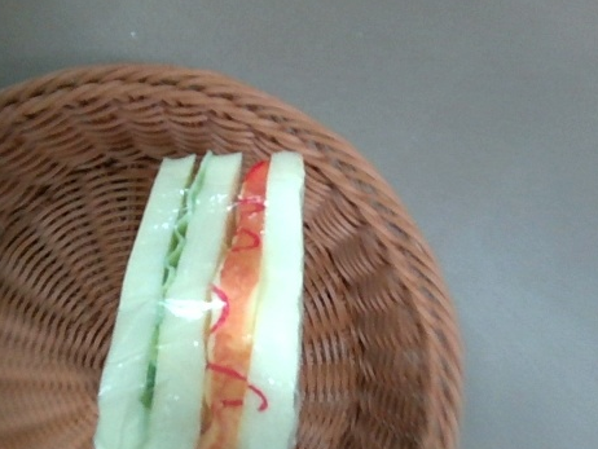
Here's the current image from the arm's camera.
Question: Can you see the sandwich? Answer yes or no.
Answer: Yes

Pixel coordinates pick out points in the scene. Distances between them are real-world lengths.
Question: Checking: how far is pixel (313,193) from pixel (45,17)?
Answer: approx 0.170 meters

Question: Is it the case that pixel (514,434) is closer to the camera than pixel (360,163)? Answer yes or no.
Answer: No

